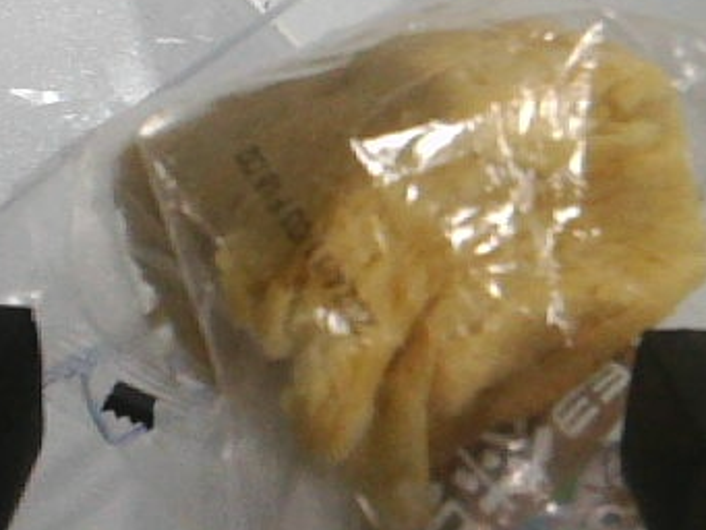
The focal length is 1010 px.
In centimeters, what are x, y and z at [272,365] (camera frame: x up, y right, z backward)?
(-1.3, -1.1, -13.4)

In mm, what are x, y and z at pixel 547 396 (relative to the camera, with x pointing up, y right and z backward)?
(-17, 25, -135)

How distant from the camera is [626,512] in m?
0.138

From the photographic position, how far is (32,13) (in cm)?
32.7

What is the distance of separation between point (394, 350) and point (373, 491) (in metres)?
0.018

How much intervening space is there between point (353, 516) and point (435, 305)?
30mm

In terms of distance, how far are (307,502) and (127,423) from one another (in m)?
0.156

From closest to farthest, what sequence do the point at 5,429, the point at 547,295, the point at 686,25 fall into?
1. the point at 5,429
2. the point at 547,295
3. the point at 686,25

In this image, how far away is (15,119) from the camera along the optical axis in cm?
31.6

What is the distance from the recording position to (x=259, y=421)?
138 millimetres

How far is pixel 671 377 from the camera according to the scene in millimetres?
102

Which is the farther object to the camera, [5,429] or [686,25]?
[686,25]

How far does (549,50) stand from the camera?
140 mm

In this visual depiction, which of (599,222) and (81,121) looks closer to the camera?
(599,222)

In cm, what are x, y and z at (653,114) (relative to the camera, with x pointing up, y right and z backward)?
(2.1, 4.1, -13.9)

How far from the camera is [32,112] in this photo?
31.6 cm

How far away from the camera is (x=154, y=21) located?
329mm

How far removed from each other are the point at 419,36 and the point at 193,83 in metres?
0.184

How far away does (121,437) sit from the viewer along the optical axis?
0.932ft

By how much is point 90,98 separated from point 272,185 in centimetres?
19.9

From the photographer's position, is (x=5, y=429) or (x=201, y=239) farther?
(x=201, y=239)

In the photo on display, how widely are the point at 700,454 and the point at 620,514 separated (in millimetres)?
47

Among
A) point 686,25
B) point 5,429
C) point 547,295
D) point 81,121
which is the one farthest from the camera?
point 686,25
